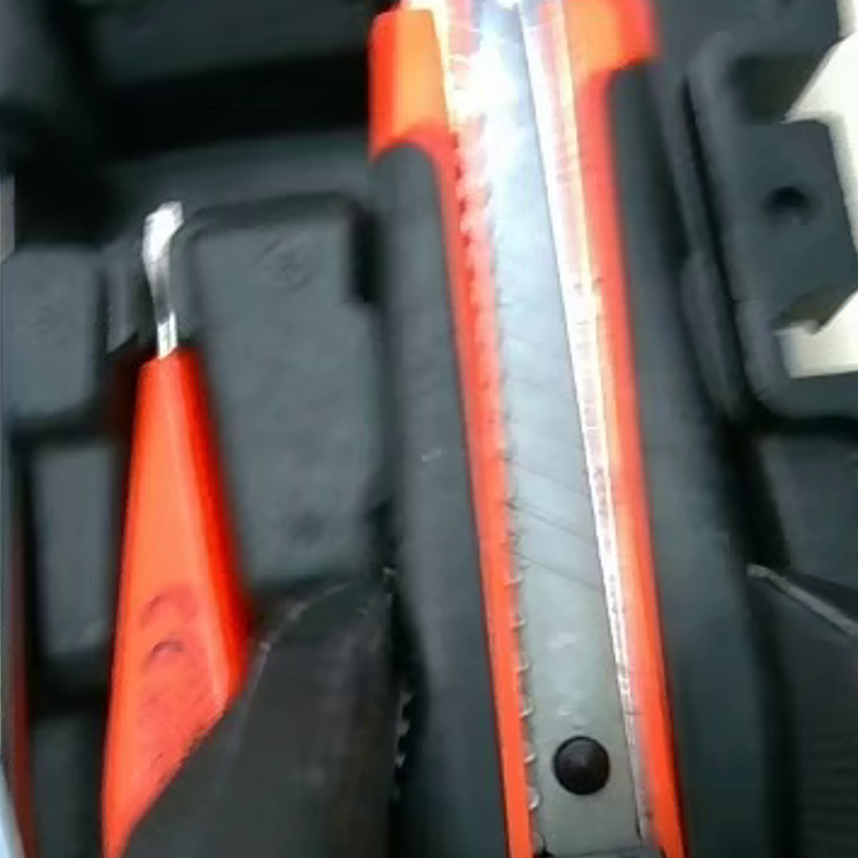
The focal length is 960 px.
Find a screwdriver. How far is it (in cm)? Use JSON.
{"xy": [182, 631], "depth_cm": 9.3}
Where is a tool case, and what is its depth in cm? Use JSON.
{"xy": [197, 81], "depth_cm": 11.5}
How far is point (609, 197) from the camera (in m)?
0.097
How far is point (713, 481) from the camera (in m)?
0.091
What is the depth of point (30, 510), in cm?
9.7
